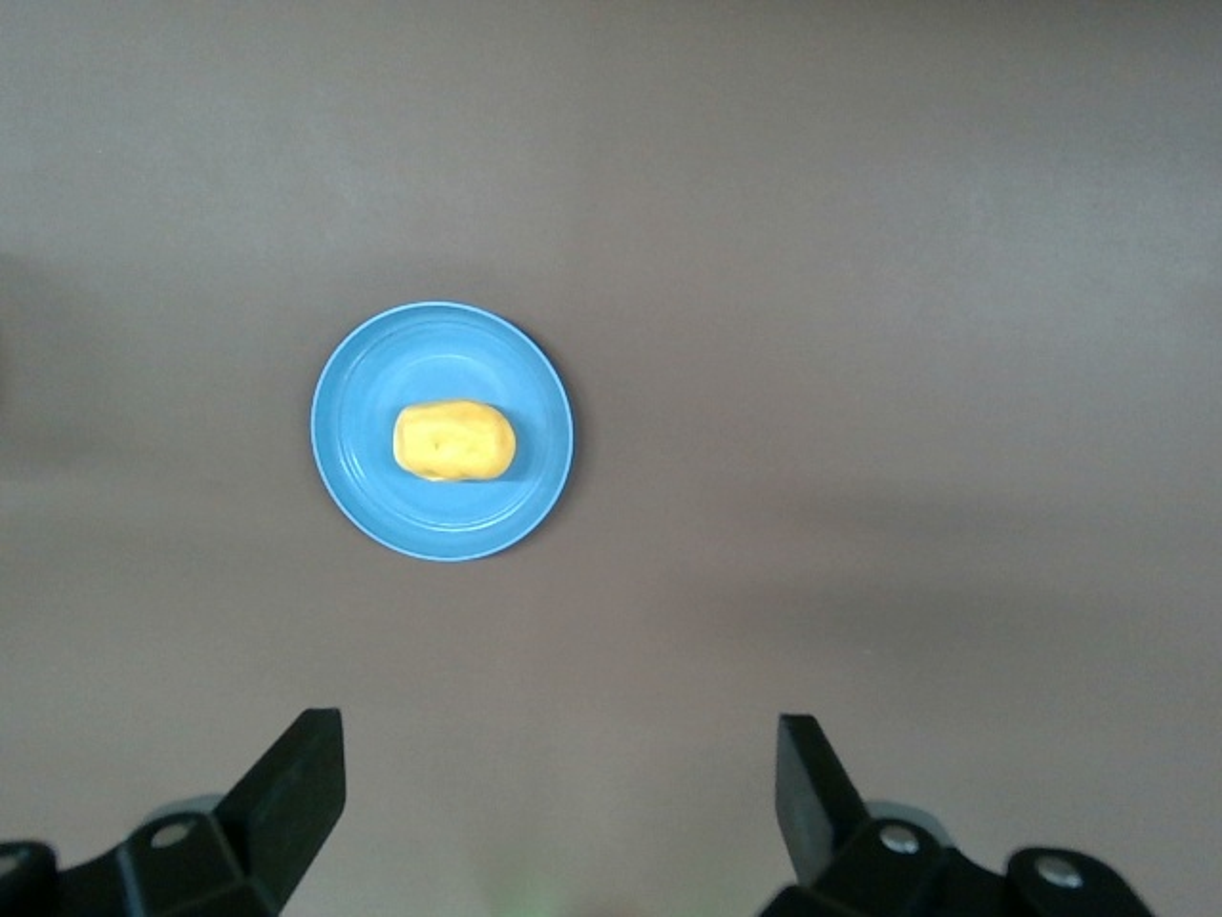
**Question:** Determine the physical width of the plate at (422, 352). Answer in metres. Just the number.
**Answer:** 0.197

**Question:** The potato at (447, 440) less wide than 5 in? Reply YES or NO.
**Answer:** YES.

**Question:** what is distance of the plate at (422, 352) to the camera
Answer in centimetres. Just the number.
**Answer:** 56.0

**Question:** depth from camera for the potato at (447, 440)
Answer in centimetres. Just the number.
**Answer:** 52.4

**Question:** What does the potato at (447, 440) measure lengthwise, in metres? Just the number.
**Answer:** 0.086

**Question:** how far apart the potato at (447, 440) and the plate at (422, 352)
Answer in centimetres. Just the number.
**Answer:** 8.1

